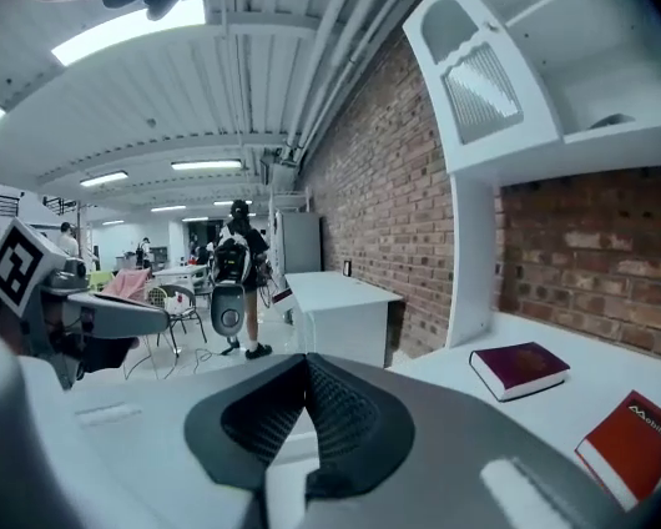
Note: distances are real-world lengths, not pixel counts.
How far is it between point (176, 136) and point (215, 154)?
712 millimetres

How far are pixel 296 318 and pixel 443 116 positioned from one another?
178.3 cm

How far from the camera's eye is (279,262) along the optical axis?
2.376m

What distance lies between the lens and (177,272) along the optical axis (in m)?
2.010

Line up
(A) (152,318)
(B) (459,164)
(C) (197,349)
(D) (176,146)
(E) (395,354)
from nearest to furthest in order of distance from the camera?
1. (A) (152,318)
2. (B) (459,164)
3. (E) (395,354)
4. (C) (197,349)
5. (D) (176,146)

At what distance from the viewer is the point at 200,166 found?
7.816 feet

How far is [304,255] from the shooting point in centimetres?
239.2

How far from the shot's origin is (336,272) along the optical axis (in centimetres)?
211.5

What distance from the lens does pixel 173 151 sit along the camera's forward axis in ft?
6.578

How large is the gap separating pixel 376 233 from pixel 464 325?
0.936m

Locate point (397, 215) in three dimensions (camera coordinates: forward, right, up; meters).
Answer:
(1.126, 0.412, 0.299)

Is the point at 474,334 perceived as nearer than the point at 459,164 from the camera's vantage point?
No

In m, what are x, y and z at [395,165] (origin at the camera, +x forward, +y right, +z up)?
(1.057, 0.407, 0.595)

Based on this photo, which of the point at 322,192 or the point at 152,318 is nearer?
the point at 152,318

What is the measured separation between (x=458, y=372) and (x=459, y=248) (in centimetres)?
32.1

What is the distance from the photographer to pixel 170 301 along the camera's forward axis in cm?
148.9

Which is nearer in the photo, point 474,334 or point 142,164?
point 474,334

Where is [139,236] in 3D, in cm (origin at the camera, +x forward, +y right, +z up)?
(288.2, -412.8, 62.0)

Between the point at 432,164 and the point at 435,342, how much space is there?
2.913 ft

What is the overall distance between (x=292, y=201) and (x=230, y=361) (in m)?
2.473

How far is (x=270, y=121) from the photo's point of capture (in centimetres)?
213.2

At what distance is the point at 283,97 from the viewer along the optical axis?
1715 millimetres

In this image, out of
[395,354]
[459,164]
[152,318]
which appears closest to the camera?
[152,318]
